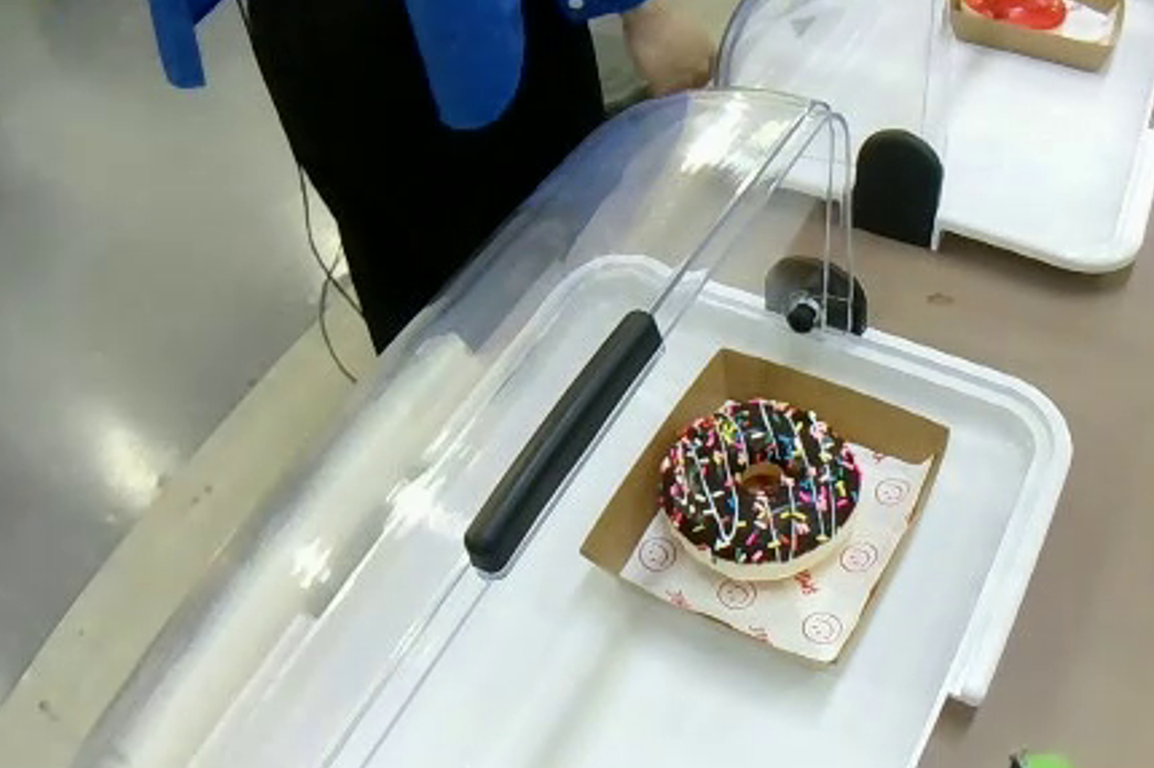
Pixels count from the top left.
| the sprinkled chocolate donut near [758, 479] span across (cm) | 8.9 |
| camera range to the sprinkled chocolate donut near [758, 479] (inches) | 17.6 |
